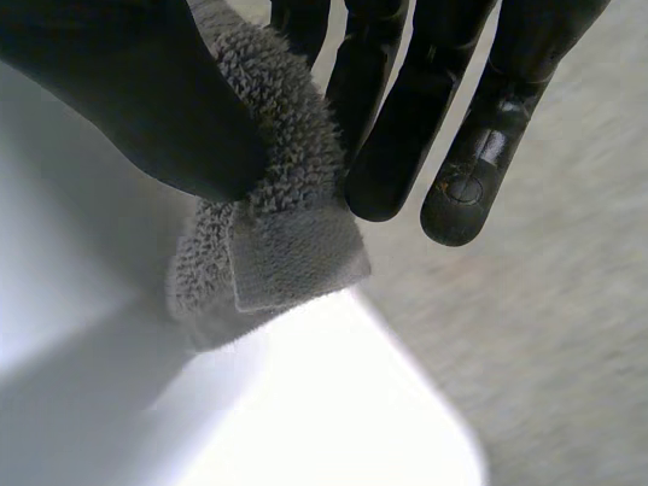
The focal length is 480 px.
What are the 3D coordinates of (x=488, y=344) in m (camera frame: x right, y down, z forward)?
(0.214, 0.132, 0.631)

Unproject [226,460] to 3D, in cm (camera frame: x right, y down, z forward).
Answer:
(-7.6, 16.8, 36.7)

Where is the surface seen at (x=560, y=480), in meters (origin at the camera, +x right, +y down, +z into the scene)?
(0.314, 0.316, 0.644)

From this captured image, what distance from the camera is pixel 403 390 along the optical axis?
1.983 feet

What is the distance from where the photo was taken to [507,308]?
2.014 feet

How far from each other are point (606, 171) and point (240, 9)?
50.0 cm

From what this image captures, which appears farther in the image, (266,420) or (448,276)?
(448,276)

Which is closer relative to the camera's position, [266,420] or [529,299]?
[266,420]

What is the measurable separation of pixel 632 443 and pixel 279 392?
0.466 metres

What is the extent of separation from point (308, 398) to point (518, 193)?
1.132 ft

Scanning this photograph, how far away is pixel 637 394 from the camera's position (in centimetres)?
59.0

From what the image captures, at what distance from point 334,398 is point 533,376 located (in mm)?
288

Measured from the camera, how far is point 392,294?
657 mm

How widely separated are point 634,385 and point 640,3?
1.430ft

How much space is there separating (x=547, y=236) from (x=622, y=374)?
0.192m

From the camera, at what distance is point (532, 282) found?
1.958 feet

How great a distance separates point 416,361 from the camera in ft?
2.188

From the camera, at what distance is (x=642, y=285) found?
560mm

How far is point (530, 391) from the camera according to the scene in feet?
2.065

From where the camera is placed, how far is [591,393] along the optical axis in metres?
0.606

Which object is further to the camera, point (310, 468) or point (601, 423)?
point (601, 423)
